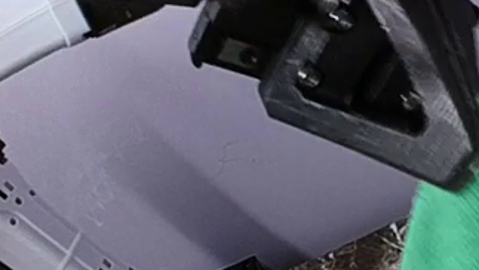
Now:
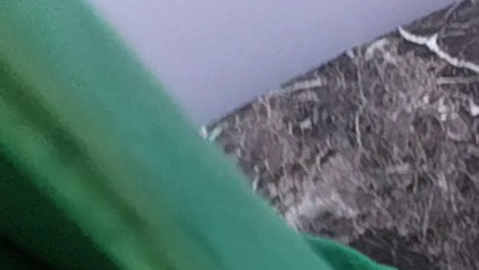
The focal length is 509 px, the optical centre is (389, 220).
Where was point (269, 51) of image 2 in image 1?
hidden
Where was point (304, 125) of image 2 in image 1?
hidden
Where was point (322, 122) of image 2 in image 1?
hidden
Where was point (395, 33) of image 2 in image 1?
out of view
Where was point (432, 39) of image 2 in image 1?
out of view
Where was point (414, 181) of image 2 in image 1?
out of view
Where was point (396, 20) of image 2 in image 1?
out of view
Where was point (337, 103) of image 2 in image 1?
out of view
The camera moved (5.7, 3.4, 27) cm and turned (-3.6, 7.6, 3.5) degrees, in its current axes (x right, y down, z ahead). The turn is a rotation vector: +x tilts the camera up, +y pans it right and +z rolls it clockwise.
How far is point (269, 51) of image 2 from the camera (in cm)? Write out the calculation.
Same point in image 1: hidden, so can't triangulate
Depth ≈ 37.9 cm
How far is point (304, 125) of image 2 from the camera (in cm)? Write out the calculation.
Same point in image 1: hidden, so can't triangulate
Depth ≈ 30.8 cm
